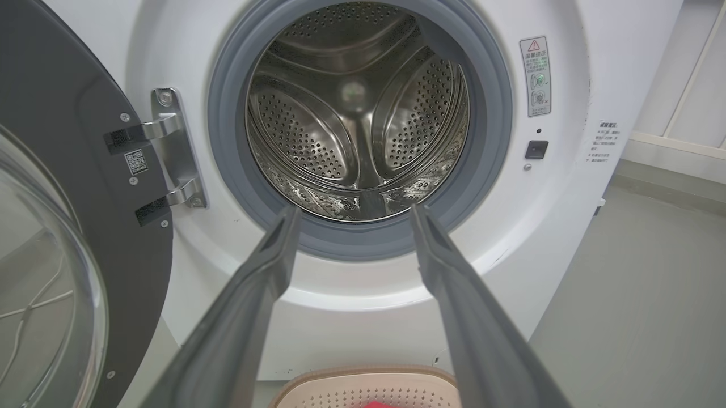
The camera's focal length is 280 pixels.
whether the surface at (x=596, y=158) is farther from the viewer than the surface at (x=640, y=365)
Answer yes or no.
no
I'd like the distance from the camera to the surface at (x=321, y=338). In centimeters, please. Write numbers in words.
forty-six centimetres
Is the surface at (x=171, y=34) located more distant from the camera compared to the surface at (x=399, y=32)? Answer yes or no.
no
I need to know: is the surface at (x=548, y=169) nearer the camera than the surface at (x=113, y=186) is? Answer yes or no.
no
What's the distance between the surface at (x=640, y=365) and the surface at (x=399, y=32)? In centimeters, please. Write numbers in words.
eighty-eight centimetres
